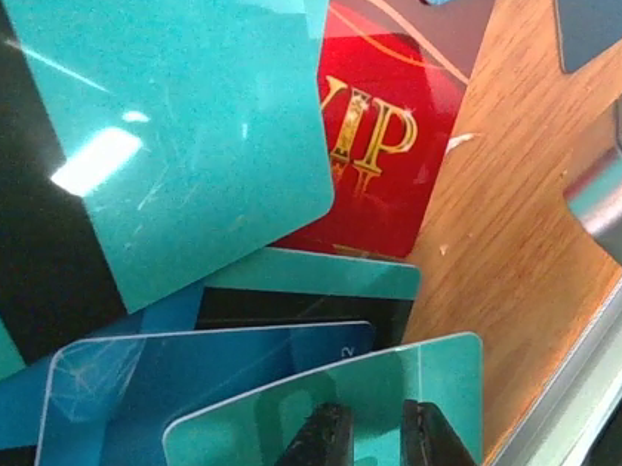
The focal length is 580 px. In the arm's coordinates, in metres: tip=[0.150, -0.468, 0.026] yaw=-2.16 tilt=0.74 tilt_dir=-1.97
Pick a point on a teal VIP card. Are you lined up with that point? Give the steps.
Teal VIP card: pixel (221, 450)
Where the gripper would land if lowered vertically: (348, 412)
Offset right in the image ~ -0.022 m
Offset up in the image ~ 0.003 m
Image right, in the arm's axes = (cos(yaw), sin(yaw)) = (cos(-2.16), sin(-2.16)) = (-0.556, -0.831)
Image up, in the arm's axes = (-sin(yaw), cos(yaw)) = (0.831, -0.556)
Move = offset right * image right + offset up * image up = -0.022 * (-0.556, -0.831) + 0.003 * (0.831, -0.556) = (0.015, 0.017) m
New position = tip + move = (0.150, -0.468) + (0.015, 0.017) = (0.165, -0.451) m
Distance to move = sqrt(0.015**2 + 0.017**2) = 0.023 m
Lined up (within 0.02 m)? 0.023 >= 0.02, so no
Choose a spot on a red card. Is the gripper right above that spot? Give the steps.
Red card: pixel (399, 55)
Where the gripper would land if lowered vertically: (348, 412)
Offset right in the image ~ 0.016 m
Offset up in the image ~ 0.059 m
Image right, in the arm's axes = (cos(yaw), sin(yaw)) = (cos(-2.16), sin(-2.16)) = (-0.556, -0.831)
Image up, in the arm's axes = (-sin(yaw), cos(yaw)) = (0.831, -0.556)
Move = offset right * image right + offset up * image up = 0.016 * (-0.556, -0.831) + 0.059 * (0.831, -0.556) = (0.040, -0.046) m
New position = tip + move = (0.150, -0.468) + (0.040, -0.046) = (0.190, -0.514) m
Distance to move = sqrt(0.040**2 + (-0.046)**2) = 0.061 m
Lined up (within 0.02 m)? 0.061 >= 0.02, so no
